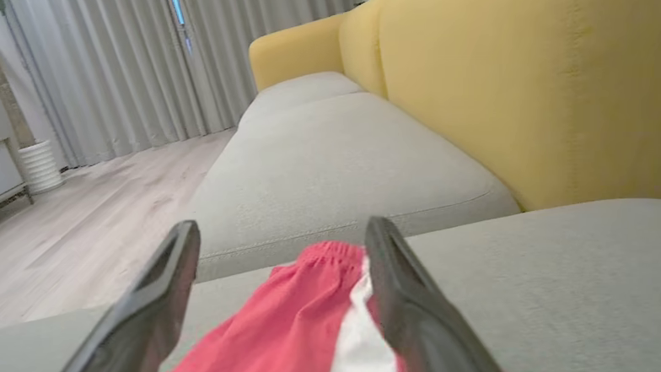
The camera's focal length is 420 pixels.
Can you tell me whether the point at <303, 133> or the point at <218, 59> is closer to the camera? point at <303, 133>
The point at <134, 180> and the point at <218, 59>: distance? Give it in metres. 1.407
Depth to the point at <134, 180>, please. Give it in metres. 2.574
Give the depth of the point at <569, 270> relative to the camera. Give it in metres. 0.340
